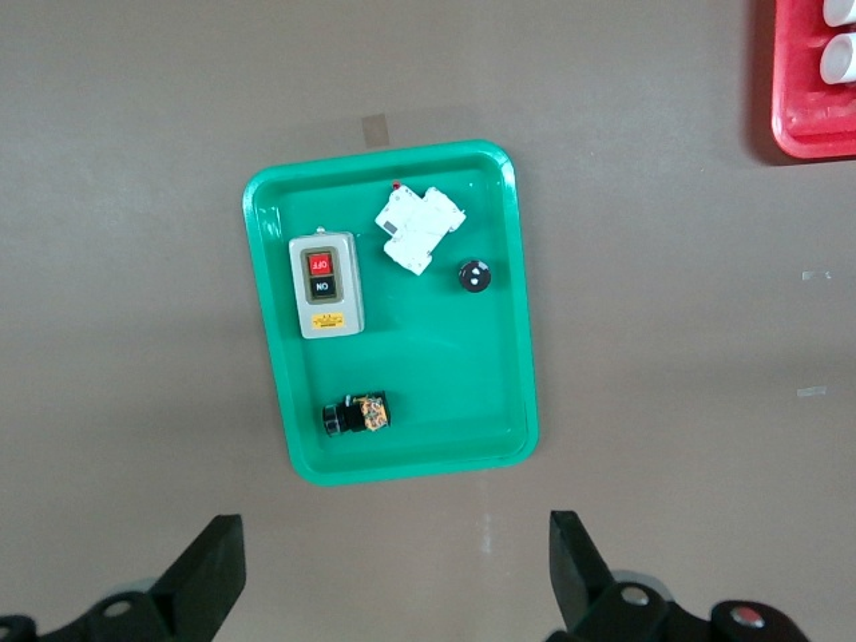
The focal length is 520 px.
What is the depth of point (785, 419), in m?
0.566
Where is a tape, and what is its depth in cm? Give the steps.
Pixel: (376, 133)
Edges: (372, 115), (378, 146)
Span in pixels = √((378 - 372)² + (146 - 115)²) = 32 px
Physical span ≈ 3.1 cm
Distance = focal length × physical span / span in pixels = 520 × 3.1 / 32 = 50.4 cm
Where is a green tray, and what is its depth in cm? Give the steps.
Pixel: (447, 351)
Edges: (374, 152), (413, 475)
Span in pixels = √((413 - 374)² + (475 - 152)²) = 325 px
Physical span ≈ 33.2 cm
Distance = focal length × physical span / span in pixels = 520 × 33.2 / 325 = 53.1 cm
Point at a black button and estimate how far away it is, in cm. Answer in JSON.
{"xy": [323, 286], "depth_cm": 48.9}
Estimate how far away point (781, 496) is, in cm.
58.4
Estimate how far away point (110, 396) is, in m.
0.569
